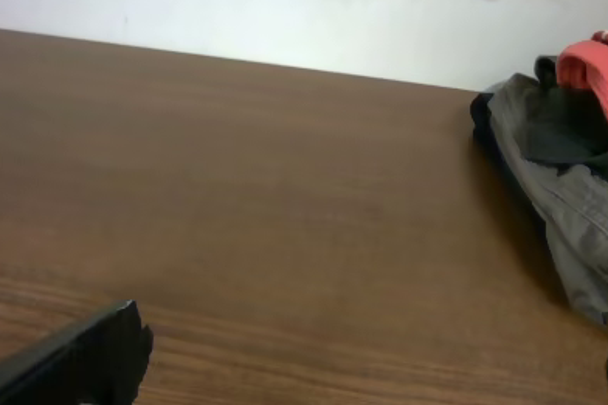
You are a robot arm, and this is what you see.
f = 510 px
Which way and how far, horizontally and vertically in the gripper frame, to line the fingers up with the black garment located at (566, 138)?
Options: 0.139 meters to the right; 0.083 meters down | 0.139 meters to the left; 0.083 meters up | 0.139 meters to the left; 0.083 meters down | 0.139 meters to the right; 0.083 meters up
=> 0.139 meters to the right; 0.083 meters down
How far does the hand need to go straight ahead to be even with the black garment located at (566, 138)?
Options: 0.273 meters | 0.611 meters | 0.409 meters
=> 0.273 meters
